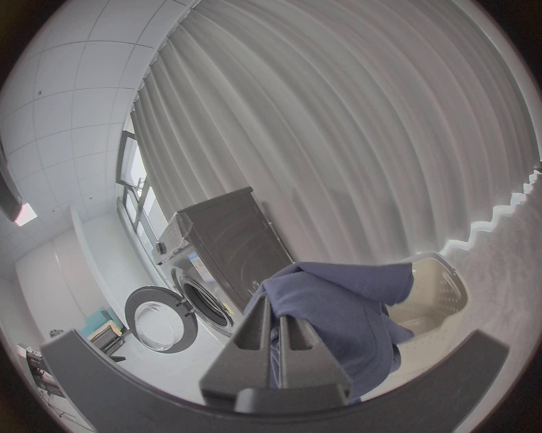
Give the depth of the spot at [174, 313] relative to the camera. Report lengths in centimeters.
~63.7 cm.
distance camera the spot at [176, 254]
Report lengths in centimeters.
~48.7 cm.
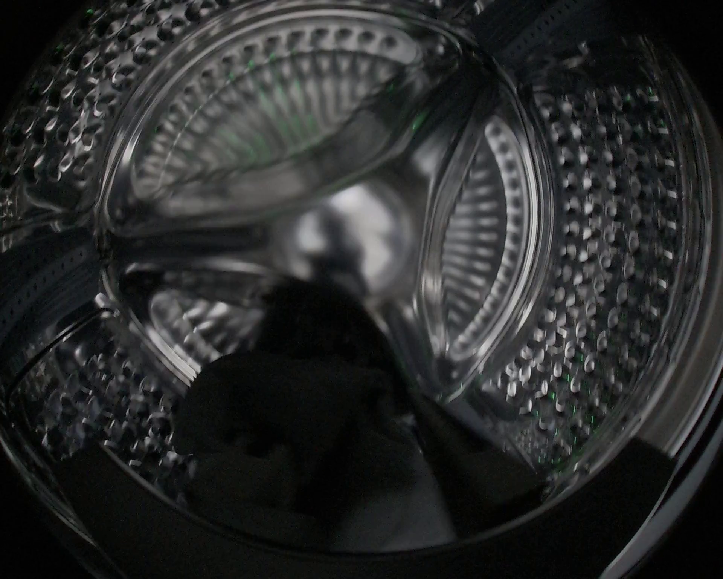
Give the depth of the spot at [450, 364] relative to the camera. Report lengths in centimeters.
~22.3 cm.
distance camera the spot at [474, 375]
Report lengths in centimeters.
~23.3 cm.
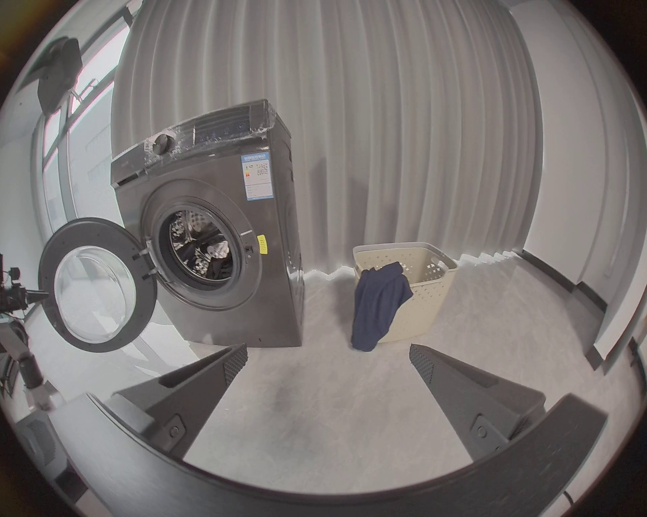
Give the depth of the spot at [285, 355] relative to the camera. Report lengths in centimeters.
~66.6 cm.
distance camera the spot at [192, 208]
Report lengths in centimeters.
~40.1 cm.
